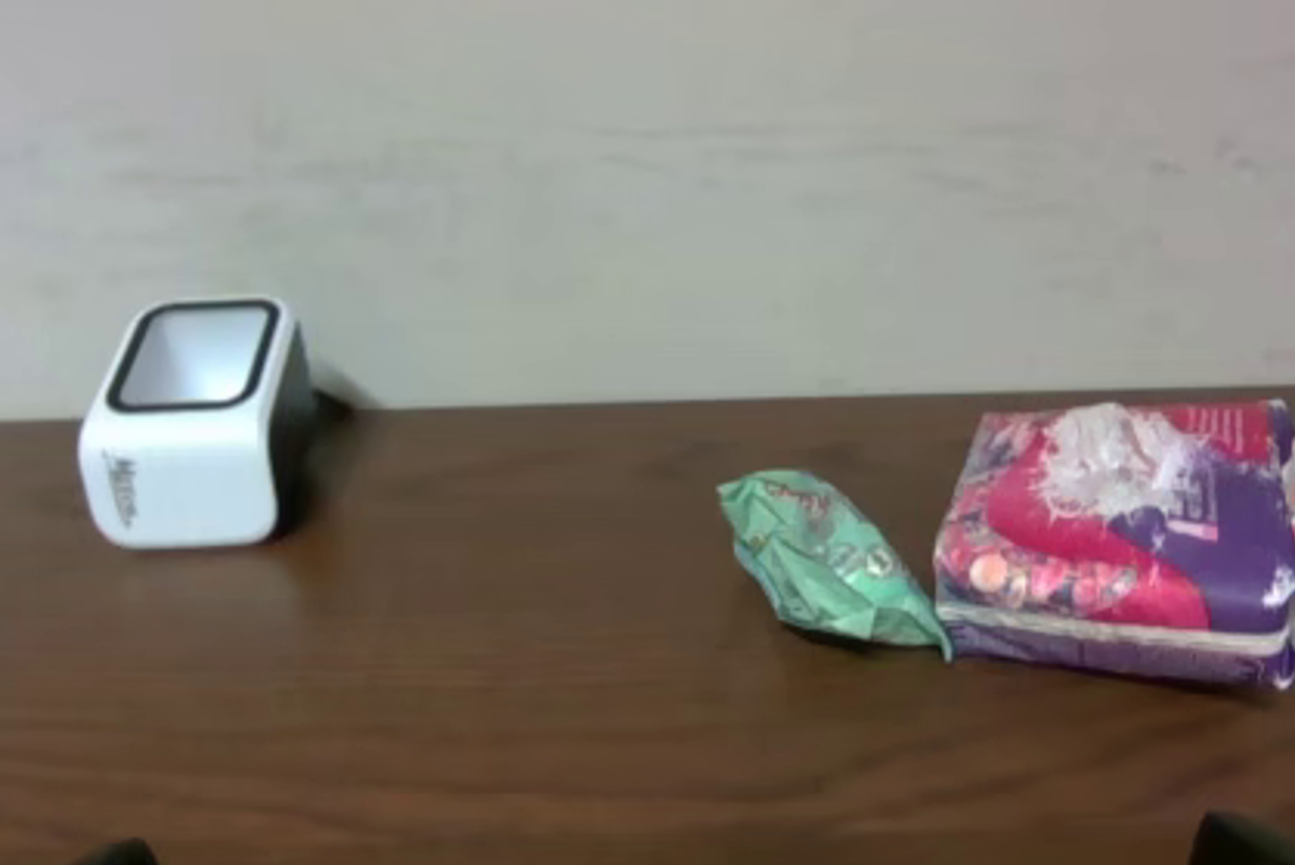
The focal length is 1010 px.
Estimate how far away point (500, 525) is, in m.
0.489
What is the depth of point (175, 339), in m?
0.494
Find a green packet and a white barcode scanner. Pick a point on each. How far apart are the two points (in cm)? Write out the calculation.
Green packet: pixel (813, 553), depth ≈ 39.7 cm
White barcode scanner: pixel (202, 416), depth ≈ 45.3 cm
Offset in the image plane ≈ 27.4 cm
Depth offset = 45.3 - 39.7 = 5.6 cm
Total distance = sqrt(offset in the image plane^2 + depth offset^2) = sqrt(27.4^2 + 5.6^2) = 28.0 cm
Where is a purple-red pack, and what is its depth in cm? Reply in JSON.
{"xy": [1116, 547], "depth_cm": 35.9}
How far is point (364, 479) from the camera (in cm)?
53.7
